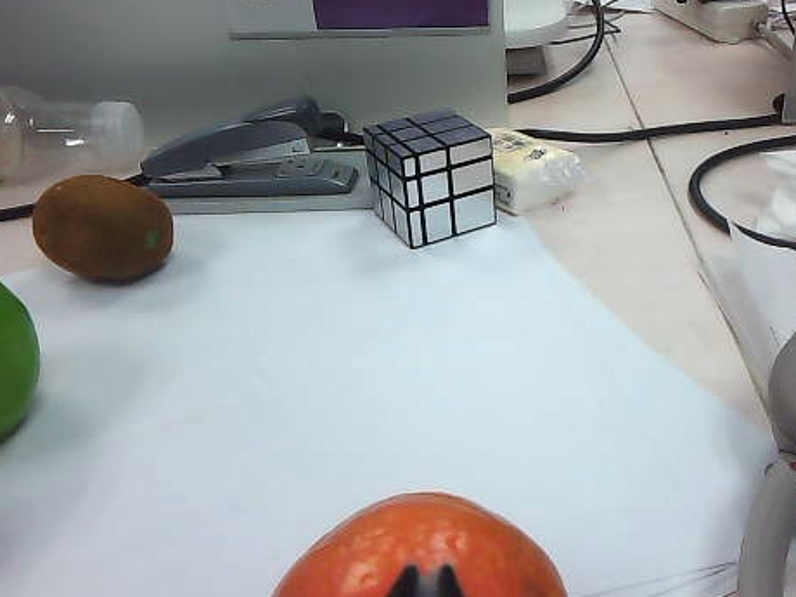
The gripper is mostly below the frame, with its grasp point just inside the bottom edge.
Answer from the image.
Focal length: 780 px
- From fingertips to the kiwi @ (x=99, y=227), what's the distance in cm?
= 38.0
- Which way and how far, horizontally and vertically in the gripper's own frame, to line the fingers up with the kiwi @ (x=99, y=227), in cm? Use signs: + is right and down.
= [-20.7, 11.6]
